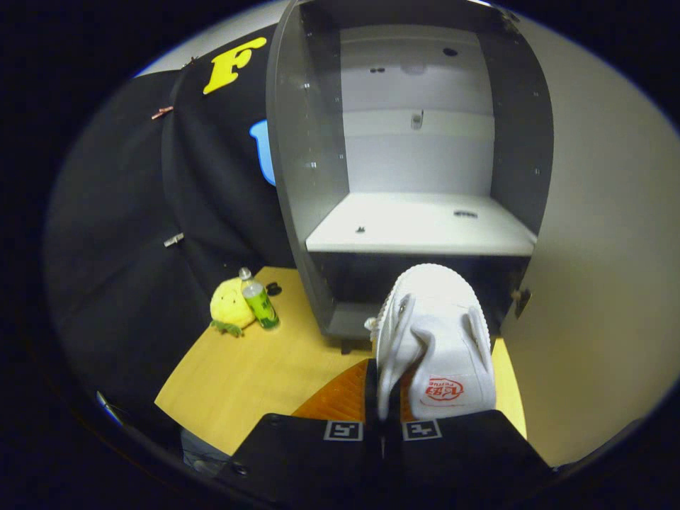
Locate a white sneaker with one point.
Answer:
[435,333]

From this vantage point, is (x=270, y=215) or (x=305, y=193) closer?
(x=305, y=193)

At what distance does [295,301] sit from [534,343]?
0.612 meters

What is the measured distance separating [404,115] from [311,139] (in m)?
0.251

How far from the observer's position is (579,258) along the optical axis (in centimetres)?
14.5

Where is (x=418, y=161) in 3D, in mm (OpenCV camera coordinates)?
(171, -253, 475)

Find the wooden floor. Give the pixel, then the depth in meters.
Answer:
(257, 368), 0.471 meters

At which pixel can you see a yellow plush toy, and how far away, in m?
(230, 306), 0.555 m

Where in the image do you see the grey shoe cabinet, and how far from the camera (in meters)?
[413,177], 0.503 meters

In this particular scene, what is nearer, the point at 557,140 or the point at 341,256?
the point at 557,140

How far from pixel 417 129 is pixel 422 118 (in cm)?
3.3

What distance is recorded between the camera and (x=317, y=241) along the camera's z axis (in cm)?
34.3

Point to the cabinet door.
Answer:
(618, 248)

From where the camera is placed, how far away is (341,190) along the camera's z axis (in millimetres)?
498

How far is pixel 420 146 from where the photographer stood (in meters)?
0.452

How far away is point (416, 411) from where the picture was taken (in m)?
0.076

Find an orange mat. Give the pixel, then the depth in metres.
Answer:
[342,397], 0.093 metres

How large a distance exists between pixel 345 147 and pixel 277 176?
0.290 meters

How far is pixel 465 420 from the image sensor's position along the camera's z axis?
0.056 meters

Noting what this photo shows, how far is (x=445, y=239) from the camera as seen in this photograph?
0.306m

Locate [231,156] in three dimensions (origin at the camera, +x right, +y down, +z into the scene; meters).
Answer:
(-0.404, -0.395, 0.694)

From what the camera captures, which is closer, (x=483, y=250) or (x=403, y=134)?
(x=483, y=250)

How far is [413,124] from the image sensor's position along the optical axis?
0.425 metres
